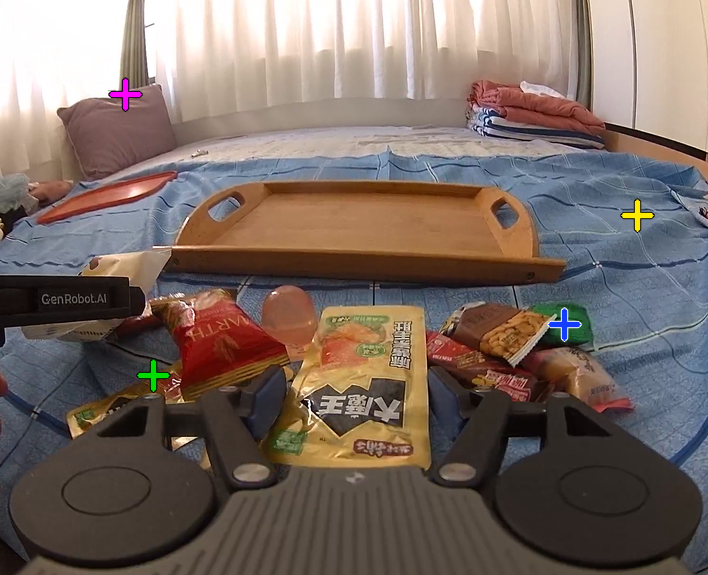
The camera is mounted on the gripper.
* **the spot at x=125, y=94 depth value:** 119.8 centimeters
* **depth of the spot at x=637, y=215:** 44.2 centimeters
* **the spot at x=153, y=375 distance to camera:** 18.5 centimeters
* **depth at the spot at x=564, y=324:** 18.0 centimeters
